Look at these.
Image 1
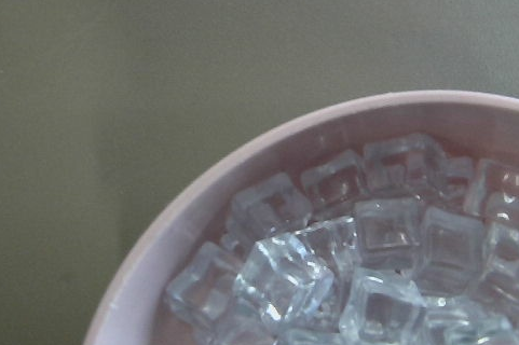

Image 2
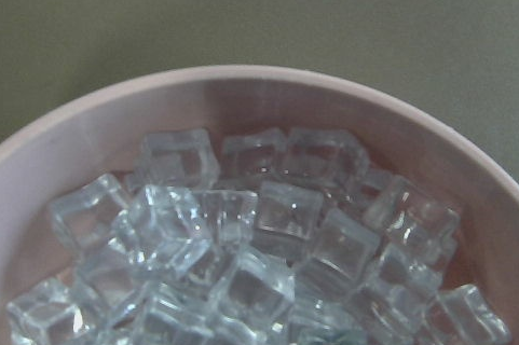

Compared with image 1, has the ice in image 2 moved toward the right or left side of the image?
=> left
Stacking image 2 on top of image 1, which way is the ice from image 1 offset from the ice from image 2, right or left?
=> right
